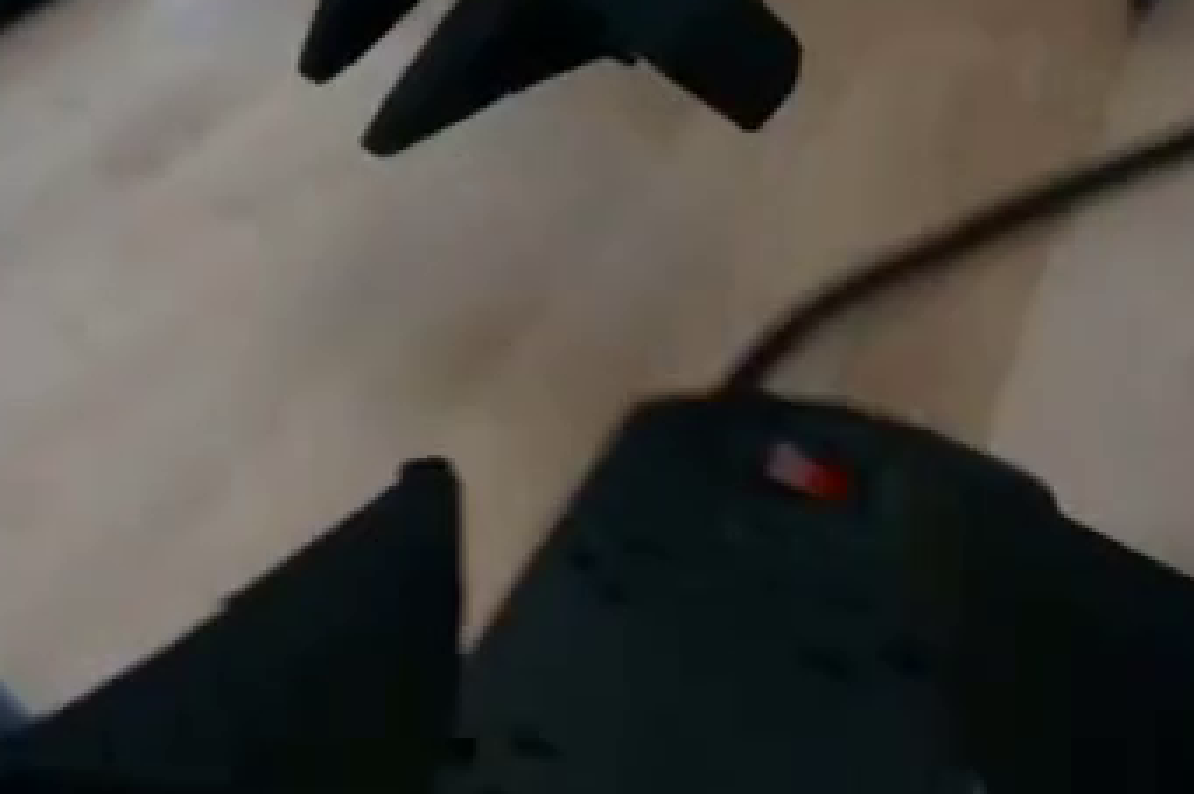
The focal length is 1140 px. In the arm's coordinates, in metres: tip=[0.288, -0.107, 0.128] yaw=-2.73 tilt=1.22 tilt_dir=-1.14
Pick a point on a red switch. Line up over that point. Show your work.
Red switch: pixel (807, 477)
Going straight down, the gripper lands: below the image
Offset right in the image ≈ 0.038 m
Offset up in the image ≈ 0.104 m
Image right, in the arm's axes = (cos(yaw), sin(yaw)) = (cos(-2.73), sin(-2.73)) = (-0.916, -0.400)
Image up, in the arm's axes = (-sin(yaw), cos(yaw)) = (0.400, -0.916)
Move = offset right × image right + offset up × image up = 0.038 × (-0.916, -0.400) + 0.104 × (0.400, -0.916) = (0.007, -0.110) m
New position = tip + move = (0.288, -0.107) + (0.007, -0.110) = (0.295, -0.217) m
Distance to move = √(0.007² + (-0.110)²) = 0.110 m
Already lined up (within 0.02 m)? 0.110 ≥ 0.02, so no
